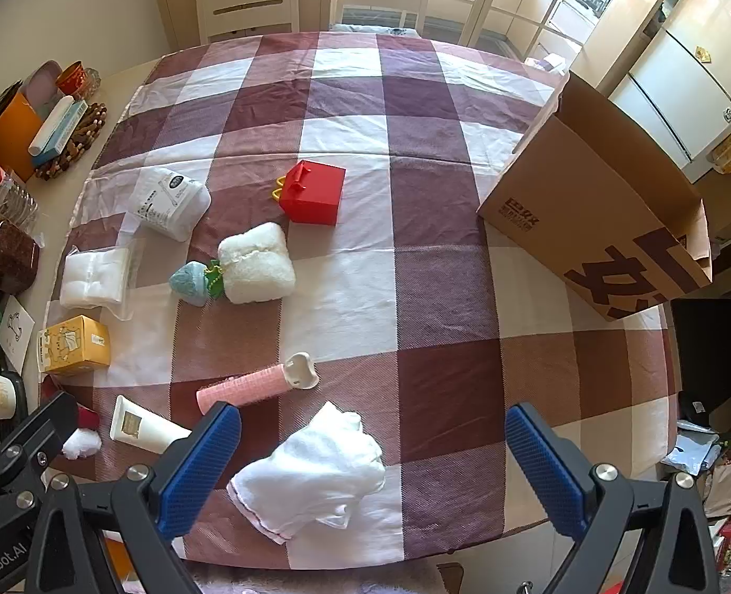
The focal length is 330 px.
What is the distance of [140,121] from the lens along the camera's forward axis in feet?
1.150

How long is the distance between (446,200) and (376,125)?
13.8cm

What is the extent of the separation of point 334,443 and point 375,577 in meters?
0.160

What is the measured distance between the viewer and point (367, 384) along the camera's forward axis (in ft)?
0.906

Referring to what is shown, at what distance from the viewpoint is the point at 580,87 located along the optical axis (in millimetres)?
240

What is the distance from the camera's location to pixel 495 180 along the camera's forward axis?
36.5 cm

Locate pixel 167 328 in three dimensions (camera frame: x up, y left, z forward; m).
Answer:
(-0.029, 0.191, 0.269)

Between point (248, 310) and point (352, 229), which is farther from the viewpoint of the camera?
point (352, 229)

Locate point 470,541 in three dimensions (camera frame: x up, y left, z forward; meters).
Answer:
(-0.234, -0.101, 0.234)

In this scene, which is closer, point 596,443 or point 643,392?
point 596,443

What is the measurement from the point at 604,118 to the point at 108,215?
0.595 meters

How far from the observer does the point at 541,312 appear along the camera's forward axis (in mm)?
317

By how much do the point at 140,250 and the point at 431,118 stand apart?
40.0cm

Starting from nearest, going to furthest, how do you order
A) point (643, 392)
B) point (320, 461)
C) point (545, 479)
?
1. point (545, 479)
2. point (320, 461)
3. point (643, 392)

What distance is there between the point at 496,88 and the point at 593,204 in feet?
1.181

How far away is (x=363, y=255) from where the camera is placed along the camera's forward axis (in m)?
0.314

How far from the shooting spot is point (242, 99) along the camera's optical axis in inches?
14.68

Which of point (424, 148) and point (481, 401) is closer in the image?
point (481, 401)

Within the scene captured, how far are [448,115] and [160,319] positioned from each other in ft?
1.449

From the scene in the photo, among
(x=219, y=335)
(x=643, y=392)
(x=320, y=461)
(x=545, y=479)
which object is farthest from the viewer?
(x=643, y=392)

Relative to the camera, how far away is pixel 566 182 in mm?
228

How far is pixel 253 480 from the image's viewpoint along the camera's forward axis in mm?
208

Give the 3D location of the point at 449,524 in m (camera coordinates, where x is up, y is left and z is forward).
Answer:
(-0.211, -0.078, 0.239)
